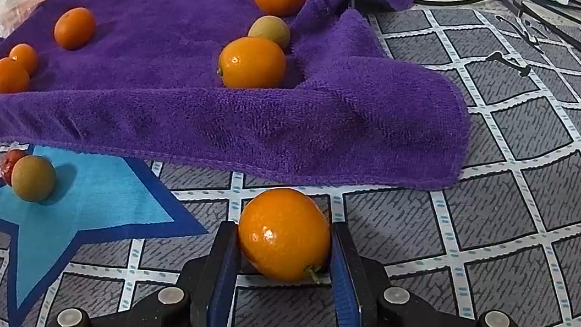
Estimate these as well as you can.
The horizontal direction the towel at pixel (351, 114) must move in the image to reach the mandarin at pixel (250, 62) is left.
Toward the orange at pixel (284, 231), the mandarin must move in the image in this vertical direction: down.
In camera directions, the orange at pixel (284, 231) must be moved to the tan fruit at pixel (269, 27) by 1 cm left, 10 cm up and 9 cm forward.
Sliding the mandarin over to the towel at pixel (351, 114) would move it in the image in this vertical direction: down.
toward the mandarin, the camera-relative depth direction for the orange at pixel (284, 231): farther
The depth of the tan fruit at pixel (269, 27) relative to the towel at pixel (351, 114), from the camera's perspective: farther.
